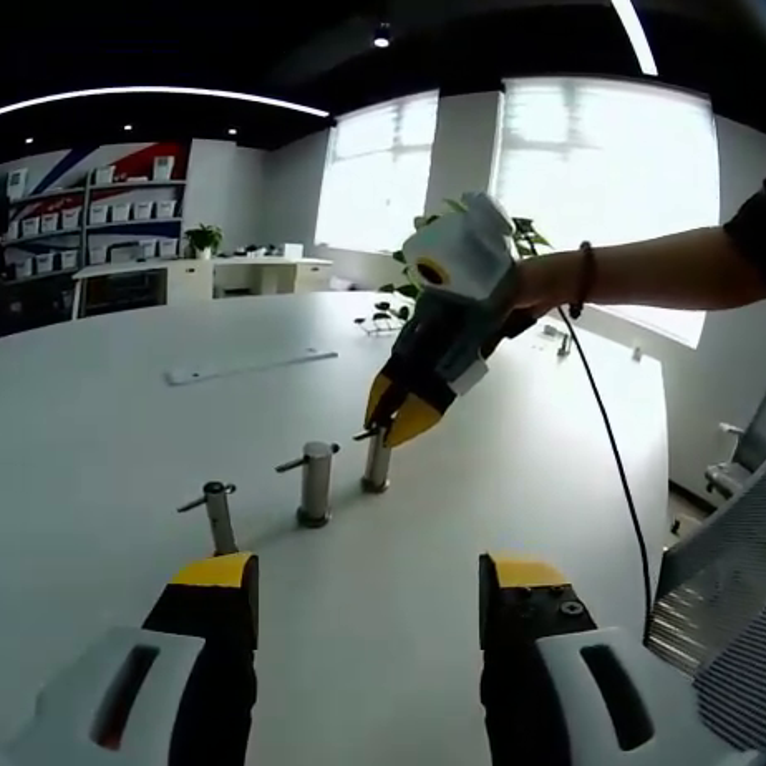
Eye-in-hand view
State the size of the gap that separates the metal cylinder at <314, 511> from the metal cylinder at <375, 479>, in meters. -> 0.05
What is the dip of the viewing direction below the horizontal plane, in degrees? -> 22
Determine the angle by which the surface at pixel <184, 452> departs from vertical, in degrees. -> 90
